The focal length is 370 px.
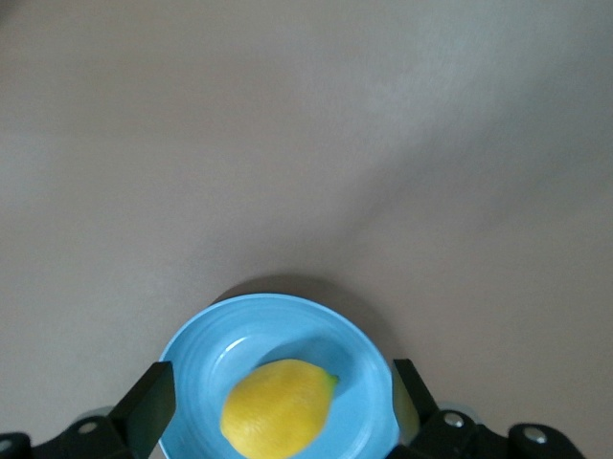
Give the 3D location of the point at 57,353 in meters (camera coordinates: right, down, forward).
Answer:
(-0.221, 0.108, 0.324)

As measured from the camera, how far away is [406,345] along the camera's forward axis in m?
0.293

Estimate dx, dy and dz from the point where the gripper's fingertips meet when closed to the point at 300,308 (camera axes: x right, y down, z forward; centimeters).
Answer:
(0.4, -0.1, 11.9)

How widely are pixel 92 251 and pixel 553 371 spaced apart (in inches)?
15.04

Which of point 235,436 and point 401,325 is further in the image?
point 401,325

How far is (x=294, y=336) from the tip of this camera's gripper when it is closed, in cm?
13.1

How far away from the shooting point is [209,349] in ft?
0.982

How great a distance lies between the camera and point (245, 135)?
281 mm

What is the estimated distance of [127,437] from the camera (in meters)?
0.111

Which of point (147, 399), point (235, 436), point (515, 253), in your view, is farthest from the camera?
point (515, 253)

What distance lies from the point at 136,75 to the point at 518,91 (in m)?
0.282

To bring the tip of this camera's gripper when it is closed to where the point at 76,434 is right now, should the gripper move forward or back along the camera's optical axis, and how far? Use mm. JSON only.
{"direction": "back", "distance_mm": 64}

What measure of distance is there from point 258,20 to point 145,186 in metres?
0.153

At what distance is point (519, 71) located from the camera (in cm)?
25.7

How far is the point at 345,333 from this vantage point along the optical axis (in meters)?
0.282

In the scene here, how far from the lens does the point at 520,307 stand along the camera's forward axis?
281 millimetres

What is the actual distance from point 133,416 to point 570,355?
1.011 feet

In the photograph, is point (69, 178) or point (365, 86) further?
point (69, 178)

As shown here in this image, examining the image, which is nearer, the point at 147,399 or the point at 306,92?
the point at 147,399

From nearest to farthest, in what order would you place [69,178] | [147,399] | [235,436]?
[147,399], [235,436], [69,178]

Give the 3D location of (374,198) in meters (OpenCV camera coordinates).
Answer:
(0.050, -0.025, 0.279)

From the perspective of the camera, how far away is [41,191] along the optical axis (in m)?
0.303

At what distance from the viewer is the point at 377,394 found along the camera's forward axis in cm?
28.7

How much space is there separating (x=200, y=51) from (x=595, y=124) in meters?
0.289

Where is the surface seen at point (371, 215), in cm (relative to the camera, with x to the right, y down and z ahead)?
(4.7, -1.2, 28.1)

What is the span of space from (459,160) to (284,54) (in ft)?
0.488

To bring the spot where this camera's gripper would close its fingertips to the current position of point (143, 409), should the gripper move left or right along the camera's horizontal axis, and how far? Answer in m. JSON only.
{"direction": "left", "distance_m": 0.043}
